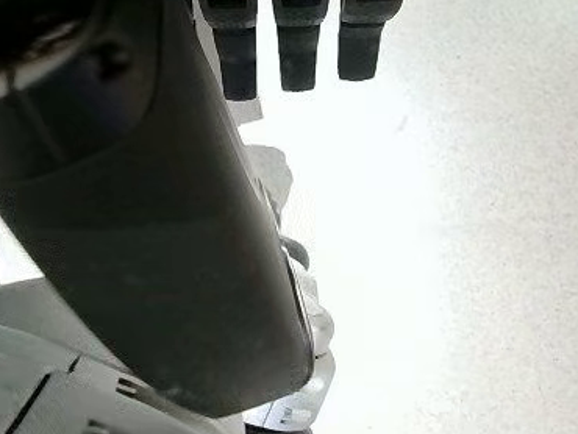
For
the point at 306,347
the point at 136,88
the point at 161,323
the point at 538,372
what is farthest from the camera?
the point at 538,372

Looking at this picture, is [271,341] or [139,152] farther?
[271,341]

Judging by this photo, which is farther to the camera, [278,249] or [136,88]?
[278,249]

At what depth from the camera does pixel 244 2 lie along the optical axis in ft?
0.40

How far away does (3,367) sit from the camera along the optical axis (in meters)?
0.09

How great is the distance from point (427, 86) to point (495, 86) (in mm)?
86

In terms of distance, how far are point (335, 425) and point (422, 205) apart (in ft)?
1.00

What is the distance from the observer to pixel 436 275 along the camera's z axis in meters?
0.63

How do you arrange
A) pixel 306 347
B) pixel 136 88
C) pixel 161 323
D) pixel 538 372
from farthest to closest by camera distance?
pixel 538 372 → pixel 306 347 → pixel 161 323 → pixel 136 88

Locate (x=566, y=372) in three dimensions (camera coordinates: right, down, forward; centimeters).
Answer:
(33.3, 18.5, 61.1)

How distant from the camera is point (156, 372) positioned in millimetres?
91

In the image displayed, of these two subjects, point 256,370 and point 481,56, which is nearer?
point 256,370

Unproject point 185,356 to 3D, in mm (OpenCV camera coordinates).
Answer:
(-19, 25, 88)

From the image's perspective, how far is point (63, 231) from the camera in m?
0.06

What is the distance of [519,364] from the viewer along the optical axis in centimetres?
61.6

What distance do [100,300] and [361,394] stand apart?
0.61m

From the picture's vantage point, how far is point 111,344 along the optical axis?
0.270 feet

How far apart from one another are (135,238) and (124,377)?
0.158 feet

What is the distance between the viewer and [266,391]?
0.344 ft

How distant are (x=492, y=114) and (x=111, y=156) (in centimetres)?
64.8

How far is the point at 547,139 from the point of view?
24.24 inches

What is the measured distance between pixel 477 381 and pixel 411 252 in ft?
0.57

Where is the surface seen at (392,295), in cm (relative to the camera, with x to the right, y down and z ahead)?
(13.3, 10.0, 63.3)
